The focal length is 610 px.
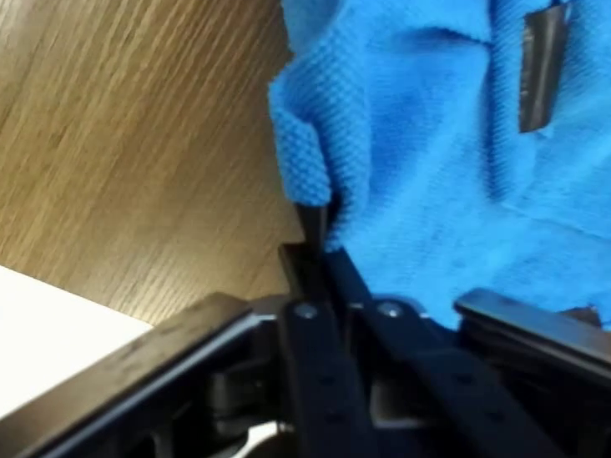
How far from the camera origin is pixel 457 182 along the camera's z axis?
248 millimetres

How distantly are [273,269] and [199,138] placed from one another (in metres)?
0.07

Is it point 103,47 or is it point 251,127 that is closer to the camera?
point 103,47

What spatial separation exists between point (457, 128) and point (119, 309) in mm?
170

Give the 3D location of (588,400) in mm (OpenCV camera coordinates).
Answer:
(49, 30, 116)

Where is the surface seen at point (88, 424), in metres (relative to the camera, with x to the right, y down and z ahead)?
(-0.032, 0.029, 0.087)

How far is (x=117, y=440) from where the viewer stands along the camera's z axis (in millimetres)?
92

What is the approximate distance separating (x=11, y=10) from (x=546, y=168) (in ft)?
0.71

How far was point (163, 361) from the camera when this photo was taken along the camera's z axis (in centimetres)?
10.4

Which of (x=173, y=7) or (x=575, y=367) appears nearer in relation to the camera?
(x=575, y=367)

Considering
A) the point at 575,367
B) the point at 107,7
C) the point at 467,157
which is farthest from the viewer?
the point at 467,157

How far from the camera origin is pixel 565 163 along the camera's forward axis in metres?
0.26

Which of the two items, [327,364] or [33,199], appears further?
[33,199]

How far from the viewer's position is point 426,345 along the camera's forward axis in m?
0.11

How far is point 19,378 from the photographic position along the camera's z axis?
1158 millimetres

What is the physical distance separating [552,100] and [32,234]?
8.65 inches

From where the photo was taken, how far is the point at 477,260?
0.893 ft

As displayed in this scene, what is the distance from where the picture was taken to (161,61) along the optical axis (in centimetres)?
23.4

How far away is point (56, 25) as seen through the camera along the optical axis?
0.22 metres

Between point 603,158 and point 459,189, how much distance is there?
2.51 inches

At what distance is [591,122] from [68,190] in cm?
21.2

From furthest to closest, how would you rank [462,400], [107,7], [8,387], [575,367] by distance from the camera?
[8,387] → [107,7] → [575,367] → [462,400]

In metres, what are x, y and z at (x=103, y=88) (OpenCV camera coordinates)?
(-0.080, -0.056, 0.235)
